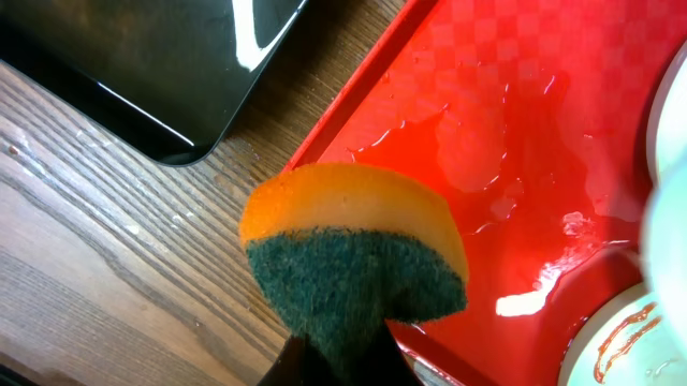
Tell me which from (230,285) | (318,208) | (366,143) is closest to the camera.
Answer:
(318,208)

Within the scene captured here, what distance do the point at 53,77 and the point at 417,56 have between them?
0.644ft

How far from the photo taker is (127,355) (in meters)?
0.249

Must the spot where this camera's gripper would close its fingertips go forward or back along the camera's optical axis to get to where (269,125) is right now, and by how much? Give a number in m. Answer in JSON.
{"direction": "forward", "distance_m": 0.118}

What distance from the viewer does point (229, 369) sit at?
0.252 meters

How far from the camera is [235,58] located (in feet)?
0.657

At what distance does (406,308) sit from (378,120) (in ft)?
0.488

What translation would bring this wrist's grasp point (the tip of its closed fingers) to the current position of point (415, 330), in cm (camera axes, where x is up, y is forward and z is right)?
(-6.1, 14.7, 5.1)

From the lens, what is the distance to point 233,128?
0.699ft

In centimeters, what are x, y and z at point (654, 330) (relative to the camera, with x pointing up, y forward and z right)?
(-9.7, 24.4, 21.9)

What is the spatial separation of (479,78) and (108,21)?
21.5cm

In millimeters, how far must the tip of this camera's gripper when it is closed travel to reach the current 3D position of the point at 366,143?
135

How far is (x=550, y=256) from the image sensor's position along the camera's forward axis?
232 mm

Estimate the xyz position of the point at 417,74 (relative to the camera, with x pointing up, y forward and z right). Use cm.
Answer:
(7.1, 20.5, 4.3)

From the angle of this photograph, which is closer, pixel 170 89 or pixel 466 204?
pixel 170 89

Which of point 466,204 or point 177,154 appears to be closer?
point 177,154

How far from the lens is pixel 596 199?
0.223 m

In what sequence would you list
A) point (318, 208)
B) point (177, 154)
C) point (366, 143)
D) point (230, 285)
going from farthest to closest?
1. point (230, 285)
2. point (366, 143)
3. point (177, 154)
4. point (318, 208)

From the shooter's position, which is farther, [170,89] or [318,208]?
[170,89]

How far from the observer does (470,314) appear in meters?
0.241

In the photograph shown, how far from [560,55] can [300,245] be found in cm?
21.1

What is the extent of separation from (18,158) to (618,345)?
0.421m

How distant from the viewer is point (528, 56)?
8.00 inches

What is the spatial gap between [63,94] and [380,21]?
17.0 centimetres

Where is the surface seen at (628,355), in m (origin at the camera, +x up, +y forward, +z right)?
(-0.116, 0.248, 0.205)

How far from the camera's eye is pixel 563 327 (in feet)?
0.802

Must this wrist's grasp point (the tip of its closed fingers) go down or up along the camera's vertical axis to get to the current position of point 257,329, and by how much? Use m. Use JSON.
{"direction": "down", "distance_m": 0.062}
